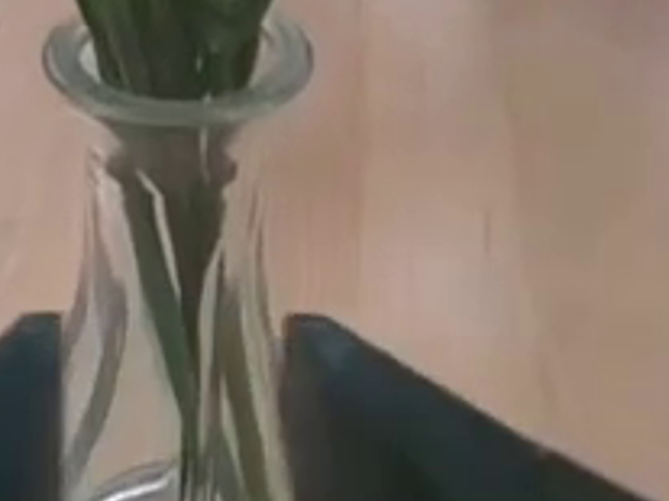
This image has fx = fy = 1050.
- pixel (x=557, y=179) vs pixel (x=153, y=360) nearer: Pixel (x=153, y=360).
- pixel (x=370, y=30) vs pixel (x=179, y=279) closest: Pixel (x=179, y=279).
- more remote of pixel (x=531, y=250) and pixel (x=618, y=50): Pixel (x=618, y=50).
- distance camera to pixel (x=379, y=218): 32.2 cm.
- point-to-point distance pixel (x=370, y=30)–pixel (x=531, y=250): 13.1 cm.
